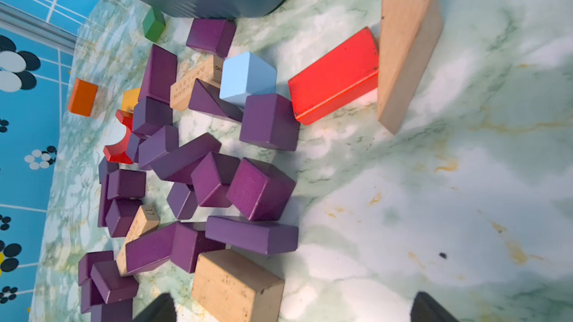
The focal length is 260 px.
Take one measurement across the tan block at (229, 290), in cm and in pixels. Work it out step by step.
Real span ≈ 6.4 cm
Endpoints: (195, 270), (278, 319)
Apparent span = √((278 − 195)² + (319 − 270)²) = 96 px
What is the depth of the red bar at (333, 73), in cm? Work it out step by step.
Real span ≈ 3.2 cm
Endpoints: (322, 57), (352, 101)
Apparent span = √((352 − 322)² + (101 − 57)²) = 53 px
Depth = focal length × real span / apparent span = 260 × 3.2 / 53 = 15.7 cm
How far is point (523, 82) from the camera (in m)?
0.115
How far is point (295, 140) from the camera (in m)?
0.180
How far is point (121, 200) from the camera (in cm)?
28.7
